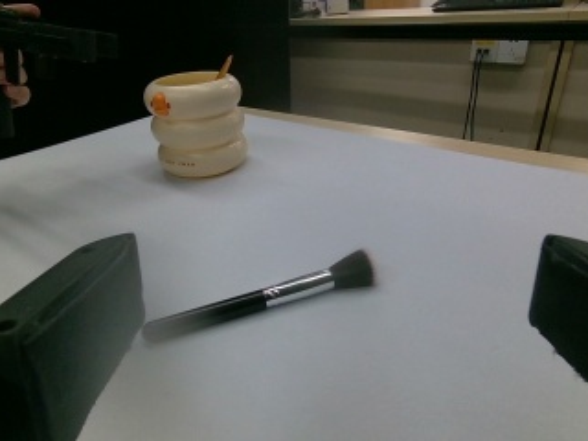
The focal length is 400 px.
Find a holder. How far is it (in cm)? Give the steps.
Pixel: (193, 125)
Edge pixels: (154, 134), (241, 111)
Size in pixels = √((241 − 154)² + (134 − 111)²) = 90 px
Real size ≈ 9.5 cm
Depth = focal length × real size / size in pixels = 400 × 9.5 / 90 = 42.2 cm
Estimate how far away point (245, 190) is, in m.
0.405
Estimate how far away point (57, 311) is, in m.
0.062
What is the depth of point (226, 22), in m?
1.254
